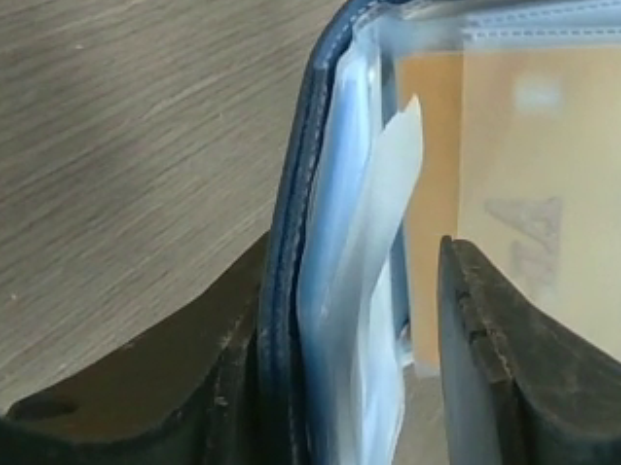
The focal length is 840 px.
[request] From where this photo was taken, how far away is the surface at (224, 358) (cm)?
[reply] That's 9 centimeters.
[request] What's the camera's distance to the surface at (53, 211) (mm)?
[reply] 252 millimeters from the camera.
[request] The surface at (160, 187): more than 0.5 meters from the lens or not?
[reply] No
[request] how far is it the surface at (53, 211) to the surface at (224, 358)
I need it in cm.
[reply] roughly 18 centimeters
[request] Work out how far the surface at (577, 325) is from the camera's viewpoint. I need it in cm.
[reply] Roughly 19 centimeters.
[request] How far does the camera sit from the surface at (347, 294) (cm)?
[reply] 12 centimeters, roughly.
